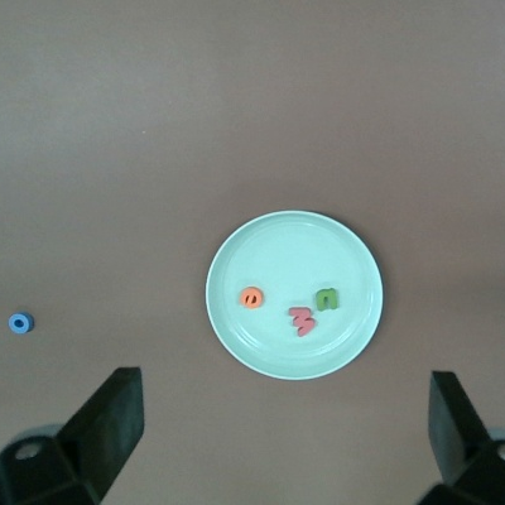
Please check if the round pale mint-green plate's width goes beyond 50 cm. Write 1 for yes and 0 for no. 0
